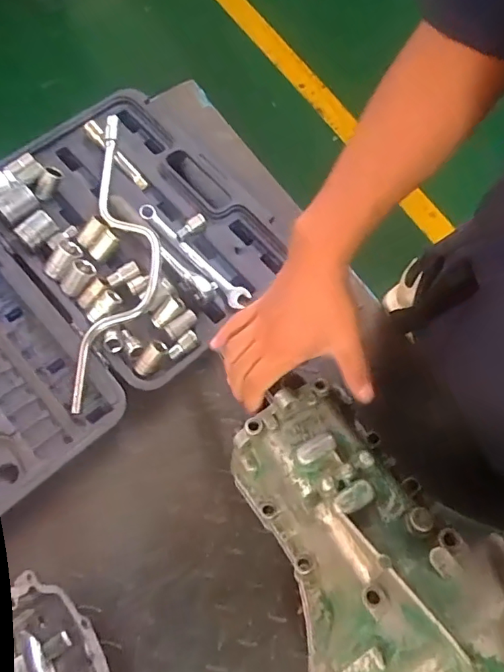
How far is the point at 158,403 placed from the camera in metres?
0.62

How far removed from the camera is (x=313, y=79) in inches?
69.73

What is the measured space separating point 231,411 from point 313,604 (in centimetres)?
25.6

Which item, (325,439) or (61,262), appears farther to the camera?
(61,262)

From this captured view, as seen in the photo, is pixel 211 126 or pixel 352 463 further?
pixel 211 126

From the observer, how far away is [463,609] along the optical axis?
32.1 centimetres

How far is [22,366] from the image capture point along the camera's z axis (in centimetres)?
62.7

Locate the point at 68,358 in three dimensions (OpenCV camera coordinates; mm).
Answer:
(-223, 27, 632)

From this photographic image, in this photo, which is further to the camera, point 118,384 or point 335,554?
point 118,384

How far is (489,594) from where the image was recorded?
31.9 cm

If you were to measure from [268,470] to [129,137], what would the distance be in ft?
1.76

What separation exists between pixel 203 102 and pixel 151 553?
2.129 feet

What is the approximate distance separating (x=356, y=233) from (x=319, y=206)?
3.7 centimetres

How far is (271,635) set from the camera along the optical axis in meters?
0.54

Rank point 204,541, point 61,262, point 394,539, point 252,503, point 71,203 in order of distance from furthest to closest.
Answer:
point 71,203, point 61,262, point 204,541, point 252,503, point 394,539

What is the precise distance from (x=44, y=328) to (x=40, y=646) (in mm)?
348

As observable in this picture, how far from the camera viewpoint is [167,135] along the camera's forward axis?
757mm

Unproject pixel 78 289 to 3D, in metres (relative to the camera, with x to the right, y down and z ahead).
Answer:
(-0.214, -0.057, 0.640)

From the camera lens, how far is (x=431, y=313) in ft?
1.76

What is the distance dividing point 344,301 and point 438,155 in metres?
0.13

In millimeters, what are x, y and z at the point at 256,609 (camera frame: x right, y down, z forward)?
(5, 291, 553)

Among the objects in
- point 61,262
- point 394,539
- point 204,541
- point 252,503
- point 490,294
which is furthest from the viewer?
point 61,262

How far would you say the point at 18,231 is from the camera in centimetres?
66.7
